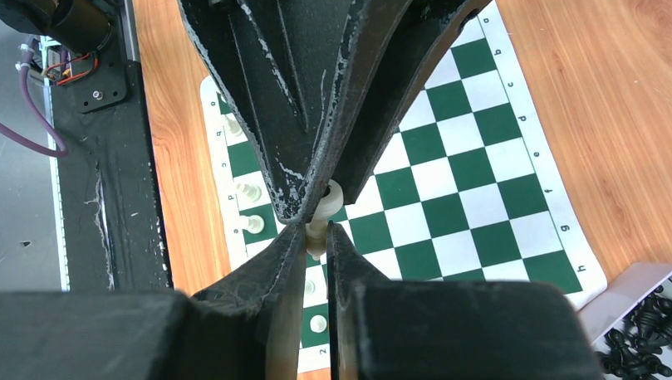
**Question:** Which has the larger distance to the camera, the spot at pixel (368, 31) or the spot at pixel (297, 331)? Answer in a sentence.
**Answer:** For the spot at pixel (368, 31) versus the spot at pixel (297, 331), the deeper object is the spot at pixel (297, 331).

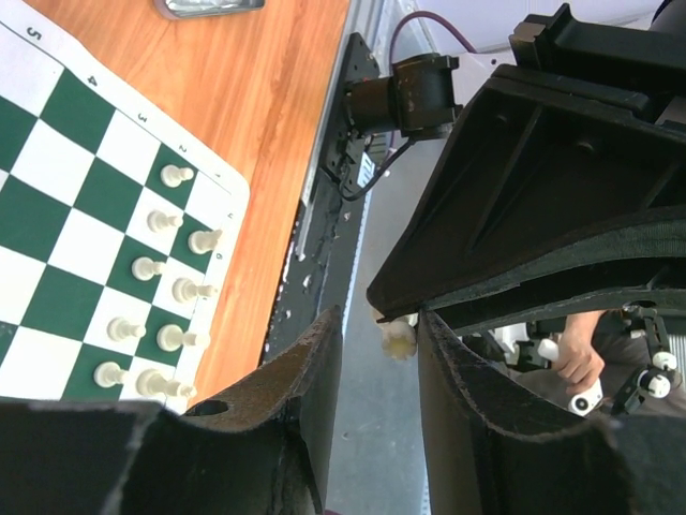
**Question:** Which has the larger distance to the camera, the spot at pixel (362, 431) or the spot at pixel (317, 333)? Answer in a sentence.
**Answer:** For the spot at pixel (362, 431) versus the spot at pixel (317, 333), the deeper object is the spot at pixel (362, 431).

